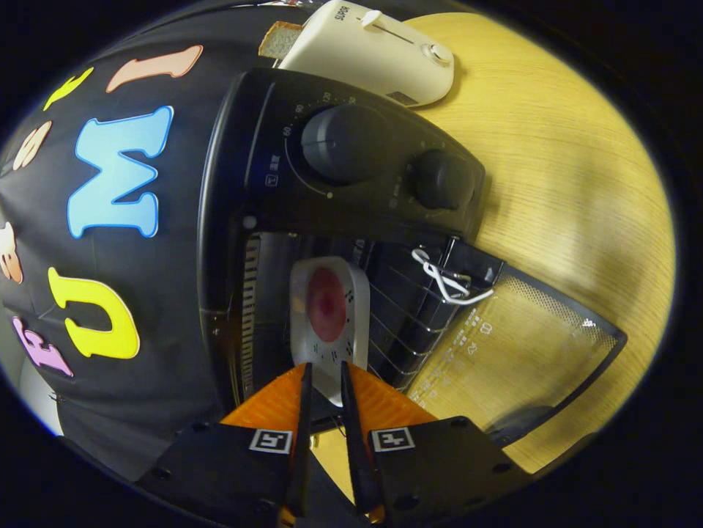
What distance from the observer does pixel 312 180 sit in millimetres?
87

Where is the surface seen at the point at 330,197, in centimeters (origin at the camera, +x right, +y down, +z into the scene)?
(-0.8, -3.1, 9.4)

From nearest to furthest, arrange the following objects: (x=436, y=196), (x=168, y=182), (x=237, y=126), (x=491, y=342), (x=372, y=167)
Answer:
1. (x=237, y=126)
2. (x=372, y=167)
3. (x=436, y=196)
4. (x=491, y=342)
5. (x=168, y=182)

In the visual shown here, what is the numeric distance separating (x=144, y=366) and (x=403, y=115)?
31.59 inches

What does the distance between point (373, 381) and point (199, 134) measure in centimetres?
61.2

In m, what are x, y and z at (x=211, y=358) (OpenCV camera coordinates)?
(-0.070, 0.055, 0.095)

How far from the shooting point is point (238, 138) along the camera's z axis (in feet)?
0.216

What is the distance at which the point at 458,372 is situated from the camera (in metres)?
0.165

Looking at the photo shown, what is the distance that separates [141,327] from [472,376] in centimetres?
68.5

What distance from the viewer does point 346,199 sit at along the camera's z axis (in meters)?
0.097

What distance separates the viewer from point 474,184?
141 millimetres

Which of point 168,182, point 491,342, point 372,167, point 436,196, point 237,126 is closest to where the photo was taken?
point 237,126

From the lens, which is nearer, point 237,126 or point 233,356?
point 237,126

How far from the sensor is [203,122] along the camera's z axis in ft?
1.215

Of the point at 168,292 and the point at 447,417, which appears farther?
the point at 168,292

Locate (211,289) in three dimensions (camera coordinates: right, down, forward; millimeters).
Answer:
(-56, 12, 82)

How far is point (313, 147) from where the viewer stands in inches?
3.00

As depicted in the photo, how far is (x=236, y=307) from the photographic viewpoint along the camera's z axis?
0.094 meters

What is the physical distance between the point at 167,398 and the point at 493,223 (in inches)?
35.62

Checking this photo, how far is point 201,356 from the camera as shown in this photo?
19.44 inches

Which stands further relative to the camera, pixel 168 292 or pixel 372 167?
pixel 168 292

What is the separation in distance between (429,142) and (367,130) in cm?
5.1

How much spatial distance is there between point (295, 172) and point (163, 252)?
1.712 feet
